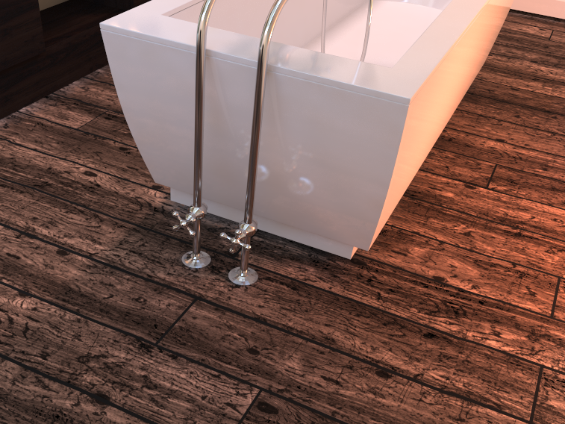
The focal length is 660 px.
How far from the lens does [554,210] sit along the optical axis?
237 cm

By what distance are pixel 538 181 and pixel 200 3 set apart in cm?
144

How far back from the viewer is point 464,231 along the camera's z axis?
2.22 m

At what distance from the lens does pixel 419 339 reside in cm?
178

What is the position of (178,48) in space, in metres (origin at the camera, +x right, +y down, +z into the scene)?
(-0.25, -0.39, 1.59)

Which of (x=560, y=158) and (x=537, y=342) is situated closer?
(x=537, y=342)

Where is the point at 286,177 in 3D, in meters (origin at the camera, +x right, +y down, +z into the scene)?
(0.01, -0.09, 1.78)

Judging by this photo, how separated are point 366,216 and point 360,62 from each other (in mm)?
418

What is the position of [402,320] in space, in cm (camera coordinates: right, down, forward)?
(33, 30, 184)

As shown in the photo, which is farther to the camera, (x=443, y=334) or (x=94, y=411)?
(x=443, y=334)

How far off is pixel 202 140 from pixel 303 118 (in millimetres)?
276

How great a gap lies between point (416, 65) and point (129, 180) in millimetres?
1133

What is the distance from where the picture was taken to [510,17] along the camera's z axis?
422cm

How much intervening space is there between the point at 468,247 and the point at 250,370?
888 mm

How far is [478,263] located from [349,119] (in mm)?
806

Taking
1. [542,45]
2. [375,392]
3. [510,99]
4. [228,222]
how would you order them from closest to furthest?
1. [375,392]
2. [228,222]
3. [510,99]
4. [542,45]

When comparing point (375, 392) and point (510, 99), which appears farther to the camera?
point (510, 99)

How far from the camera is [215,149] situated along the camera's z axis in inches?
71.4

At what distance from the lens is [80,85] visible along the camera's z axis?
114 inches

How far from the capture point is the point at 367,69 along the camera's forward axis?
153 centimetres

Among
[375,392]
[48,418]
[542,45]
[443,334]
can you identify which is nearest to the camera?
[48,418]

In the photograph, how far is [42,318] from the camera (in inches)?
67.5

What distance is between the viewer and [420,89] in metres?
1.49
